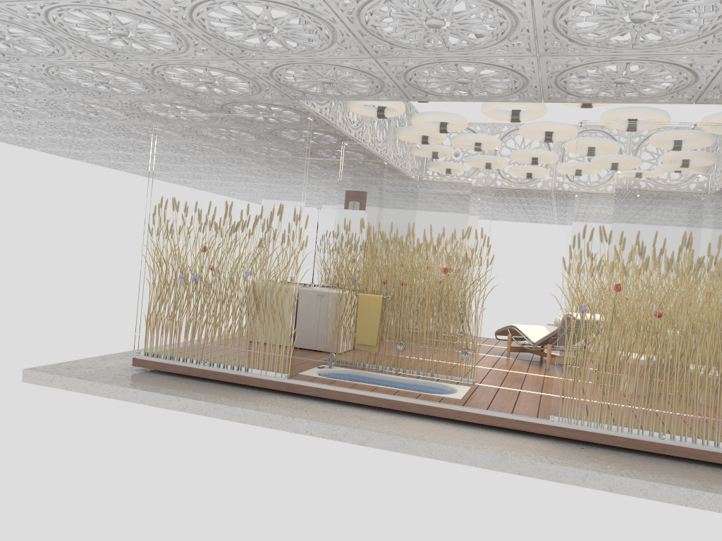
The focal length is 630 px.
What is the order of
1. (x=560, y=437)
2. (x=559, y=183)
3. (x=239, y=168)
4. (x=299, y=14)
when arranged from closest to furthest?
(x=299, y=14)
(x=560, y=437)
(x=239, y=168)
(x=559, y=183)

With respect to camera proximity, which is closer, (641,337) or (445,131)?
(641,337)

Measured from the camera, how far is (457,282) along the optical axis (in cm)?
691

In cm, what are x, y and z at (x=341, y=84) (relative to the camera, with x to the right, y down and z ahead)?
(-17, -166, 557)

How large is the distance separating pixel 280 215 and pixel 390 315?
1.82m

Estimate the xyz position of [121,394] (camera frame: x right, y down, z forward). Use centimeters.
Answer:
(-228, 118, 595)

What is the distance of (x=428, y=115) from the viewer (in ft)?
24.8

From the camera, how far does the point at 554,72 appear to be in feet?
15.6

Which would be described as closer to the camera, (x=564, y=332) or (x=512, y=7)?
(x=512, y=7)

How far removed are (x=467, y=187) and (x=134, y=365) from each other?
4.10m

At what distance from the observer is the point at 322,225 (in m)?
8.73

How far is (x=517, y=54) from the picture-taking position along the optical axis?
4408 millimetres

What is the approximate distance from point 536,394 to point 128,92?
5.38m

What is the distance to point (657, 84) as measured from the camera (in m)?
5.27

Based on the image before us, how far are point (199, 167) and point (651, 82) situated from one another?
4270 mm

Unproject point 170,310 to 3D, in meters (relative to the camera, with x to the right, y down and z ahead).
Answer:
(-2.00, 0.42, 6.58)

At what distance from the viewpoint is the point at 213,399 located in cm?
578

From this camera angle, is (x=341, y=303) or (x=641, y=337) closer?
(x=641, y=337)

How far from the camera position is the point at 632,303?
5210mm

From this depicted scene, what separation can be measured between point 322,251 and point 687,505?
549 centimetres

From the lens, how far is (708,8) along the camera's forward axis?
5161 millimetres

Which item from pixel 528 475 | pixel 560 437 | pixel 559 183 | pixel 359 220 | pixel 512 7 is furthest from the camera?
pixel 559 183

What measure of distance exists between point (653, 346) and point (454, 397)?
1.83 m
